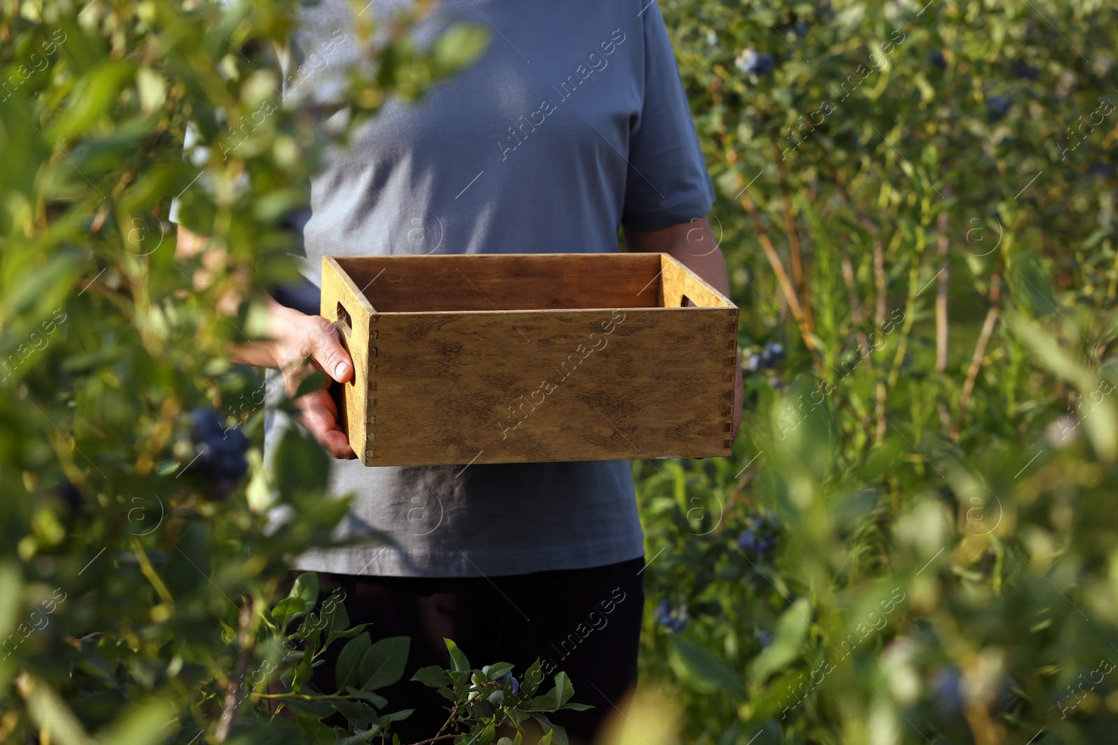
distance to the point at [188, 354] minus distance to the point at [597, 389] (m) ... -0.5
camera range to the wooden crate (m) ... 1.4
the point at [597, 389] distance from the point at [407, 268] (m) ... 0.3
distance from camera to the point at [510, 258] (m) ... 1.6
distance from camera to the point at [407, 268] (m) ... 1.6
